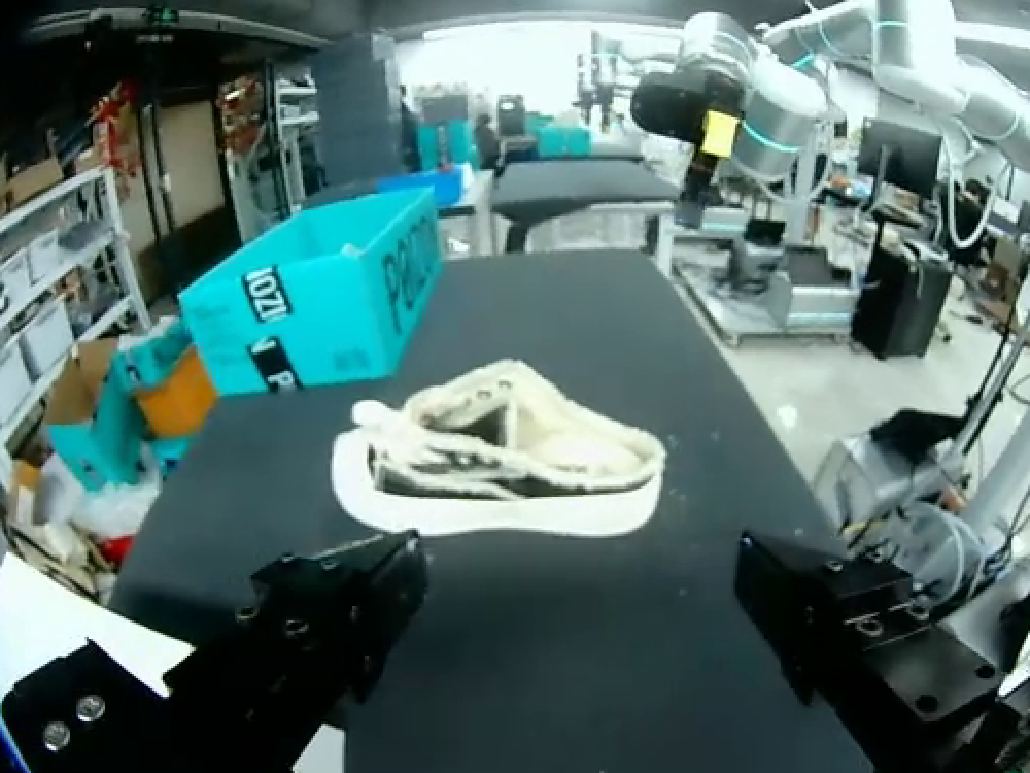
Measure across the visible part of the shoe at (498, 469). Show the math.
Real size ≈ 12.3 cm
Edge pixels: (498, 363), (498, 528)
Apparent size = 528 − 363 = 165 px
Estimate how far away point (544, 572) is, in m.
0.287
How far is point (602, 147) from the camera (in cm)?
273.8
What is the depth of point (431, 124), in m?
1.579
